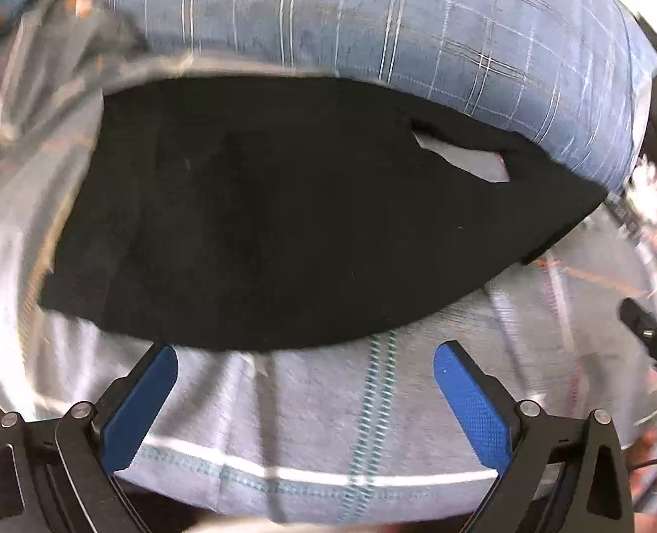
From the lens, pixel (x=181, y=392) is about 147 millimeters away.
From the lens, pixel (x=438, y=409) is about 178 millimeters away.
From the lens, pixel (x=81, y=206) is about 172 millimeters away.
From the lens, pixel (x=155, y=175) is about 193 millimeters away.
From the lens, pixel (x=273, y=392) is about 162 millimeters away.
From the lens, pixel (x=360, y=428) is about 164 millimeters away.
